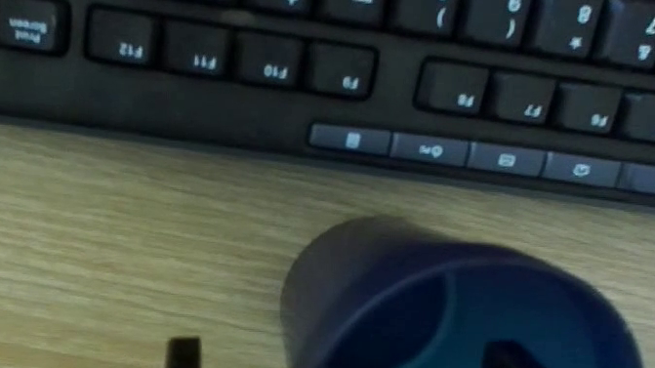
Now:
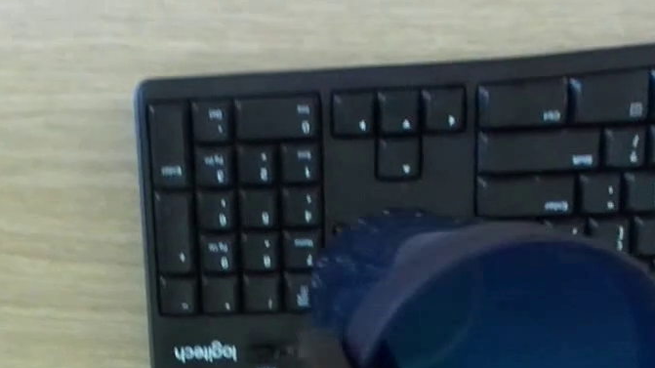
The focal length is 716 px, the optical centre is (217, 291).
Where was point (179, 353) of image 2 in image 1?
out of view
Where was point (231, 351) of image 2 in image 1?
out of view
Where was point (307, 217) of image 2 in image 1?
out of view
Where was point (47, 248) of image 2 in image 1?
out of view
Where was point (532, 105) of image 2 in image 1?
out of view
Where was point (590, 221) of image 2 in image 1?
out of view
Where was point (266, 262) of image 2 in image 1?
out of view
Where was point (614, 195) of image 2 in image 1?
out of view
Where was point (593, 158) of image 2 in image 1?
out of view
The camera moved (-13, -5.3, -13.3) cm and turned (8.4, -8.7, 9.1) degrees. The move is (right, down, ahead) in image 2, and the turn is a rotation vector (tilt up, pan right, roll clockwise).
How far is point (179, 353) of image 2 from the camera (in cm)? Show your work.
Same point in image 1: out of view, so can't triangulate
Estimated depth ≈ 33.5 cm
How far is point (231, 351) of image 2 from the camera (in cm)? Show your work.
Same point in image 1: out of view, so can't triangulate
Estimated depth ≈ 33.4 cm
